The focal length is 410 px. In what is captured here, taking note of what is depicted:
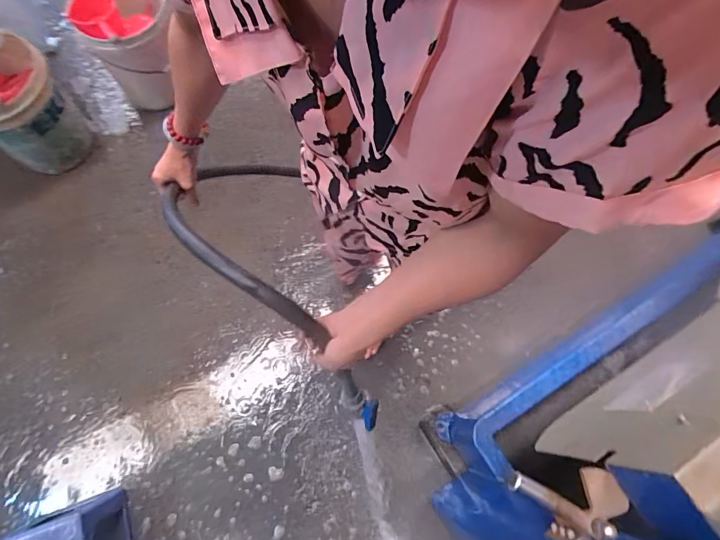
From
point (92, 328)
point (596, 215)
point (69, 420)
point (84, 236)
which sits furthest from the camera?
point (84, 236)

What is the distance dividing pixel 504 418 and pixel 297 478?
1.994 ft

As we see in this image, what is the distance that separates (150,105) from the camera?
4.981ft

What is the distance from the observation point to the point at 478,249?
1.267 feet

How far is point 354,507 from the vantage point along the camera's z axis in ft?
3.780

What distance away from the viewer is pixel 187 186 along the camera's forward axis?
0.655 meters

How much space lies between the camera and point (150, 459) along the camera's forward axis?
3.745 feet

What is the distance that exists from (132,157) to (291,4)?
5.277ft

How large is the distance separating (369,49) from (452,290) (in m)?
0.263

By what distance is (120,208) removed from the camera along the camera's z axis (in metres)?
1.462

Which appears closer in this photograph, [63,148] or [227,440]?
[227,440]

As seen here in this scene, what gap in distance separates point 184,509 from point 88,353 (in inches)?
22.23

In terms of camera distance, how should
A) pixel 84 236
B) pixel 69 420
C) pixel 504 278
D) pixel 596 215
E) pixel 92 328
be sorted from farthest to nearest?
pixel 84 236 → pixel 92 328 → pixel 69 420 → pixel 504 278 → pixel 596 215

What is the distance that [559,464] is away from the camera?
1.020m

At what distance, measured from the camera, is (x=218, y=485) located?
1.147m

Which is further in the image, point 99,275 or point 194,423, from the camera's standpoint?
point 99,275

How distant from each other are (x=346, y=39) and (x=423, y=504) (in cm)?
125.7

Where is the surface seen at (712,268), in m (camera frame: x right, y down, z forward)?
(0.923, -0.003, 1.145)

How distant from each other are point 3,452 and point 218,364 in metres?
0.646

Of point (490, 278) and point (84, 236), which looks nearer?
point (490, 278)

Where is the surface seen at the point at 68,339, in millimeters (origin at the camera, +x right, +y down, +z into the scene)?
(-944, 225, 1274)

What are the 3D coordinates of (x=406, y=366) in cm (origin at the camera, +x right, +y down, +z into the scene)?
(14.1, 30.0, 129.1)

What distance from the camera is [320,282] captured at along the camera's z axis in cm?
137.8
